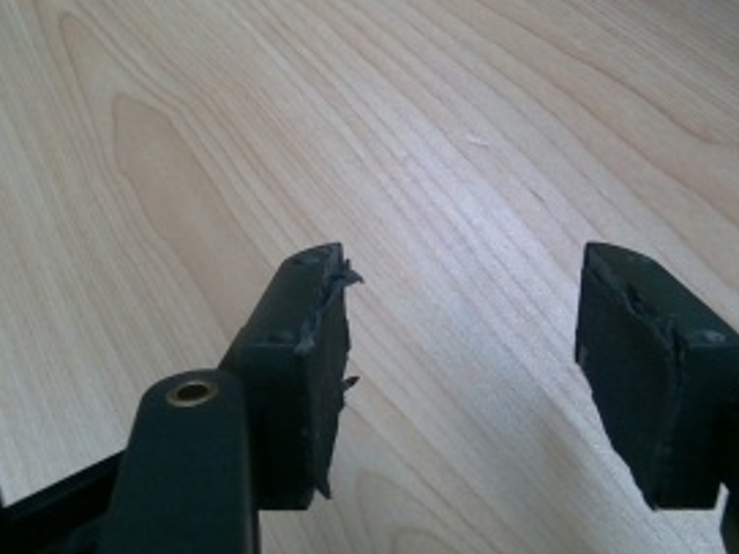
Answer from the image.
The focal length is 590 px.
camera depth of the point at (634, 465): 8.1 cm.
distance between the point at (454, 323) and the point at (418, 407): 2.3 cm.
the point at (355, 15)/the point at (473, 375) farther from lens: The point at (355, 15).
